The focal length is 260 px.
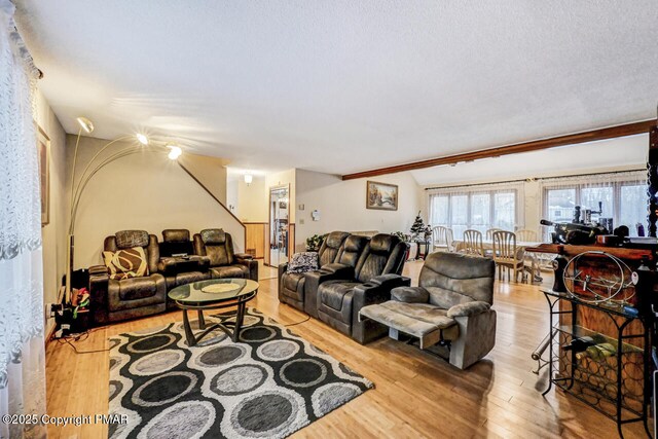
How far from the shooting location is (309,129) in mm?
3395

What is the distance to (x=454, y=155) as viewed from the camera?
4.62 meters

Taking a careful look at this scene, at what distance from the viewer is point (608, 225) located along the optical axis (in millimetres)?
2734

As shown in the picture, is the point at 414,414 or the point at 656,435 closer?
the point at 656,435

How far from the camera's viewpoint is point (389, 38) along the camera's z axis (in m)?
1.63

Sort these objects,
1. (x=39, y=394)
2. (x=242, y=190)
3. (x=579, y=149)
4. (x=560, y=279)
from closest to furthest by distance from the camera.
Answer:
(x=39, y=394) → (x=560, y=279) → (x=579, y=149) → (x=242, y=190)

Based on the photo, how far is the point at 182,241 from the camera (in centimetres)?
441

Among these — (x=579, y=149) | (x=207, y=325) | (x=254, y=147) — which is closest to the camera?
(x=207, y=325)

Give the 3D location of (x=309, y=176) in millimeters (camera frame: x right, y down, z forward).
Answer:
(-454, -1030, 6316)

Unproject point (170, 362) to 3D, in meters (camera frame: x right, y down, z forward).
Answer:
(-1.44, 1.30, 2.40)

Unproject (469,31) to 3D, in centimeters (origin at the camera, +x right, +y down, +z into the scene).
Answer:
(83, -111, 156)

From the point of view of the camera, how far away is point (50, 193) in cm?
297

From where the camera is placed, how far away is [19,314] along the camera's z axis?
137 cm

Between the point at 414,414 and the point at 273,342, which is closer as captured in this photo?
the point at 414,414

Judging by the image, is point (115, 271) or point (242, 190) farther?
point (242, 190)

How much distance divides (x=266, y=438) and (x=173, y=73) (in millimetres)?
2663

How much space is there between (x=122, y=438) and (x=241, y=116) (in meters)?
2.86

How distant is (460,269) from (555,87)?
5.79 ft

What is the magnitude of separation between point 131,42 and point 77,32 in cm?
28

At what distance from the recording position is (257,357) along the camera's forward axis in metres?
2.49

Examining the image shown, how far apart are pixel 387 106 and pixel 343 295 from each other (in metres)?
2.07

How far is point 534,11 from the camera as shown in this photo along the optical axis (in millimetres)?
1404

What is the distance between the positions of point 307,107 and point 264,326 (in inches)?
99.5
